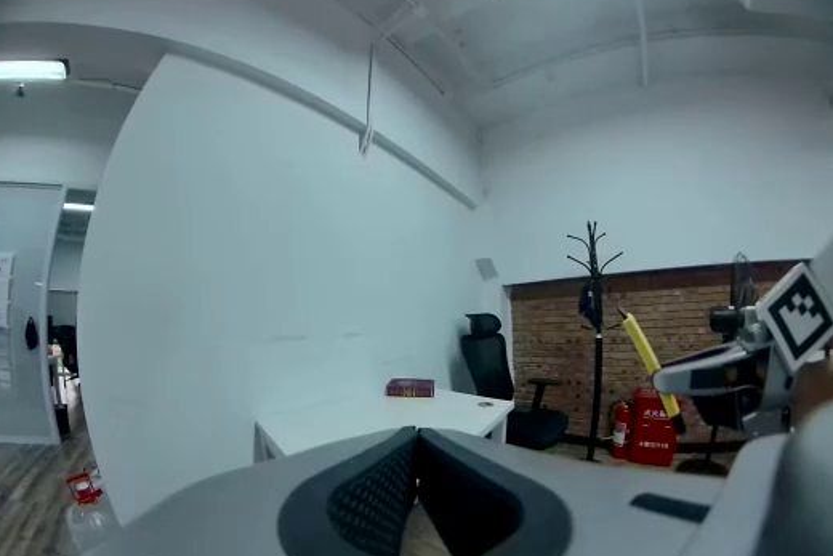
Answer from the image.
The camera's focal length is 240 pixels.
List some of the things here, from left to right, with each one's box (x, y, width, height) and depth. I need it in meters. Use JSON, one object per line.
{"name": "dark red box", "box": [386, 378, 48, 19], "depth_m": 1.103}
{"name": "black office chair", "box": [461, 314, 108, 136], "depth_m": 1.710}
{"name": "black coat rack", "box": [567, 221, 56, 240], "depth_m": 1.463}
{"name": "red fire extinguisher", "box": [612, 401, 21, 59], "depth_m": 1.476}

